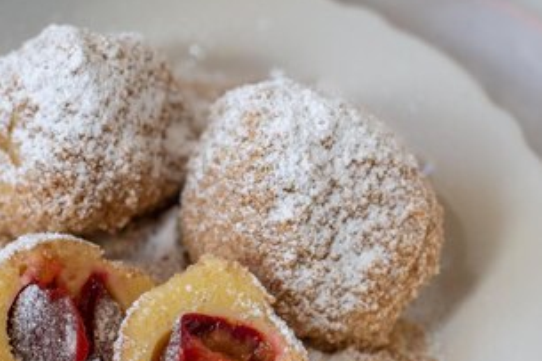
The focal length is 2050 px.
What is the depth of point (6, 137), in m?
0.553
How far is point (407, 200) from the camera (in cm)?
53.9
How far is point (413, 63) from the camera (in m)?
0.606
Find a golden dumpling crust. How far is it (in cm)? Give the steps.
Position in the image: (313, 210)
Endpoints: (214, 107), (406, 303)
Size in the image = sqrt((406 - 214)^2 + (303 - 107)^2) = 274 px
True size: about 7.2 cm
Depth = focal length * true size / size in the image = 2050 * 7.2 / 274 = 53.9 cm
